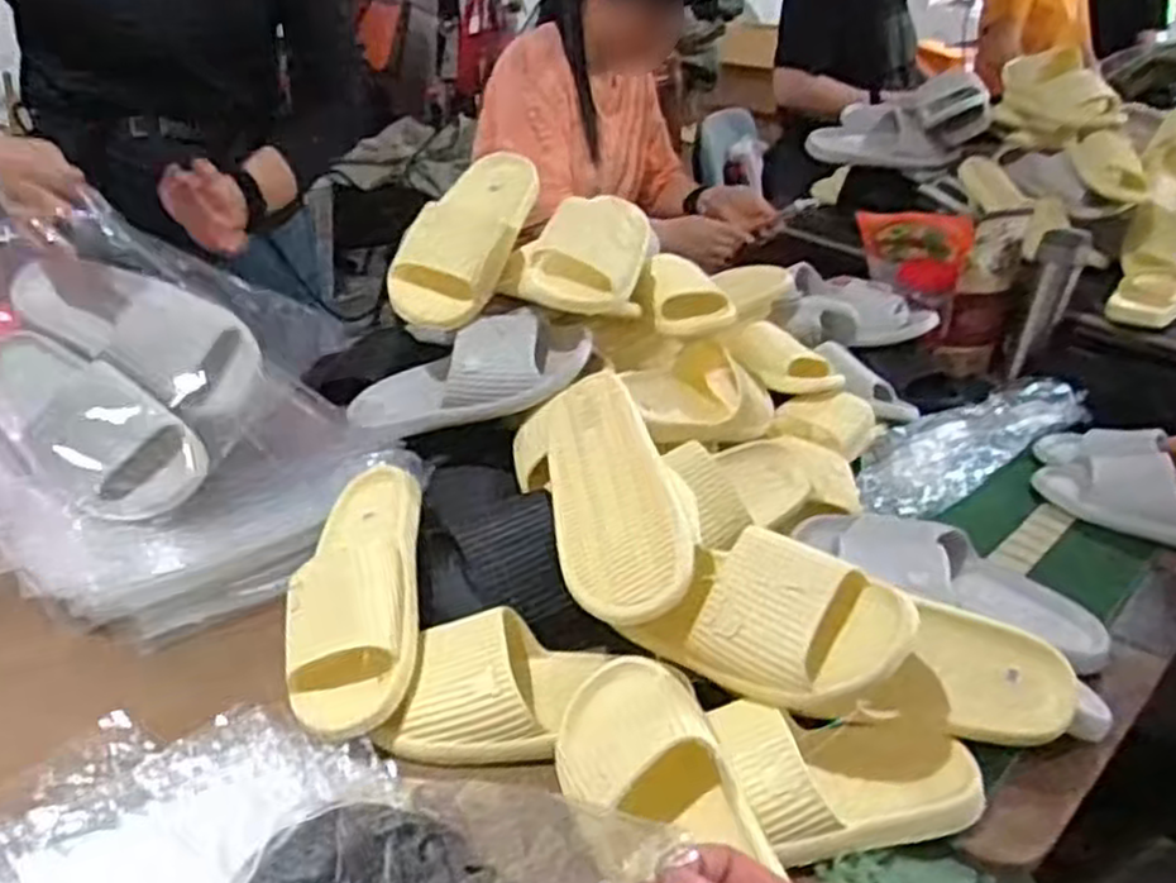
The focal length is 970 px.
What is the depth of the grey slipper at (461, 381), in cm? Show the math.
Edge pixels: (346, 409), (592, 350)
Real size across the line of sight ~ 25.8 cm
Apparent size = sqrt((592 - 346)**2 + (409 - 350)**2) = 253 px
Distance from the camera = focal length * real size / apparent size = 970 * 25.8 / 253 = 98.9 cm
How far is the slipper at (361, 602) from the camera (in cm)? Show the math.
Edge pixels: (354, 478), (351, 739)
Real size across the line of sight ~ 19.9 cm
Apparent size = sqrt((354 - 351)**2 + (739 - 478)**2) = 261 px
Distance from the camera = focal length * real size / apparent size = 970 * 19.9 / 261 = 74.0 cm
